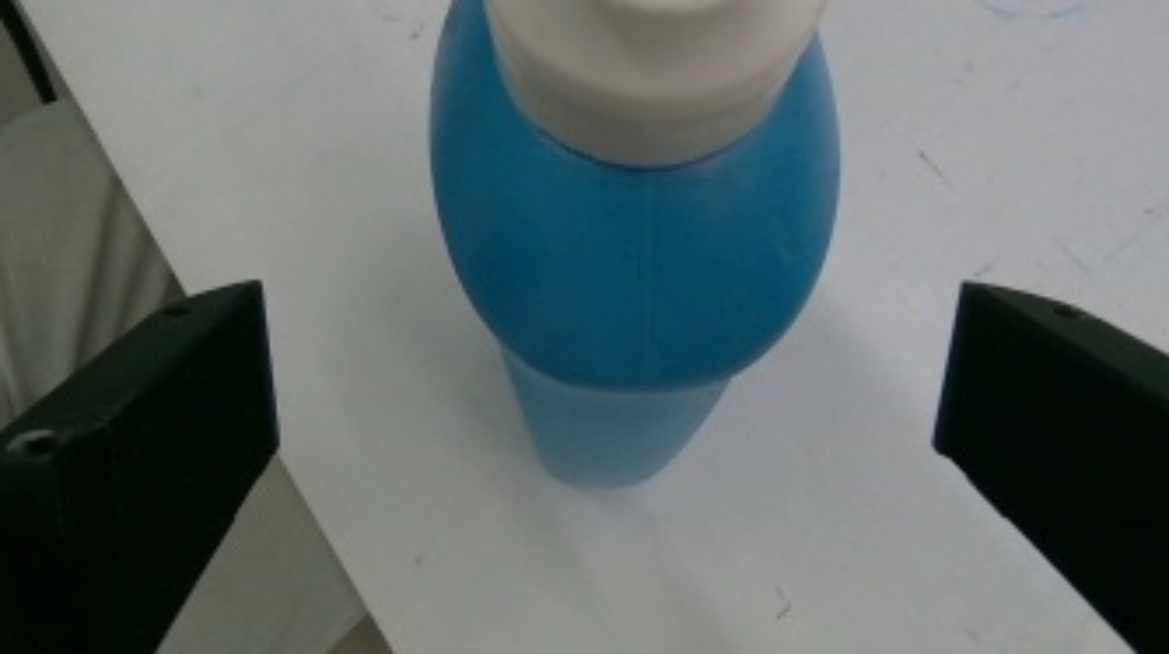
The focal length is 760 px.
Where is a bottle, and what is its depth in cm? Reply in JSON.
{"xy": [635, 138], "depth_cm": 7.2}
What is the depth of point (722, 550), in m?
0.226
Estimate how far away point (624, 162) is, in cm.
7.8
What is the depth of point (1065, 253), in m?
0.250
